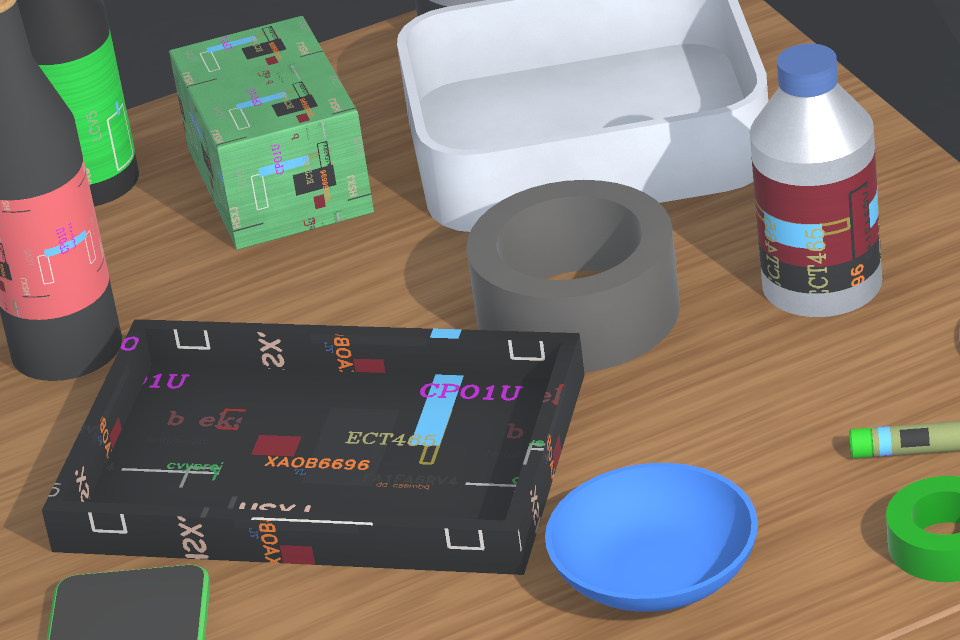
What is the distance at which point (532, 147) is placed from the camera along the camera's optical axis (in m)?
1.83

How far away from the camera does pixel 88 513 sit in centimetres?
165.6

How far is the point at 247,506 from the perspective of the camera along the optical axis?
1.68 meters

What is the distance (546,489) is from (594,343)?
4.12 inches

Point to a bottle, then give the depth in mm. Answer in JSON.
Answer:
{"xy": [815, 190], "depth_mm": 1716}

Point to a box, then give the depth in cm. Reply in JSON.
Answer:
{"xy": [272, 132], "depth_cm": 184.1}

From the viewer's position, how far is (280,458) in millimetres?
1712

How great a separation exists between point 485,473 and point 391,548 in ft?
0.26

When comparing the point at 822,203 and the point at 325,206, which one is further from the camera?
the point at 325,206

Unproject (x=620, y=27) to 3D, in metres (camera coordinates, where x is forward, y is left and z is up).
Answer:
(1.980, -0.082, 0.170)

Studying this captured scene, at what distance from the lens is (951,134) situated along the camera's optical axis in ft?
9.97

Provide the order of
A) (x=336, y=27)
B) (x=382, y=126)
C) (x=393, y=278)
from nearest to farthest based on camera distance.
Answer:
(x=393, y=278) < (x=382, y=126) < (x=336, y=27)

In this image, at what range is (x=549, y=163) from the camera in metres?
1.84

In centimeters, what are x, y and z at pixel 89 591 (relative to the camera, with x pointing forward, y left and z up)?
(163.5, 18.8, -13.0)

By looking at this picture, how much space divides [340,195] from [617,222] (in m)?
0.17

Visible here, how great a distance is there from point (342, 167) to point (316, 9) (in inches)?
59.19

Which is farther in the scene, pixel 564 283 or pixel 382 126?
pixel 382 126

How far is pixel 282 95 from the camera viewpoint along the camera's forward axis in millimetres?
1871

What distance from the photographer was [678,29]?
1.99 metres
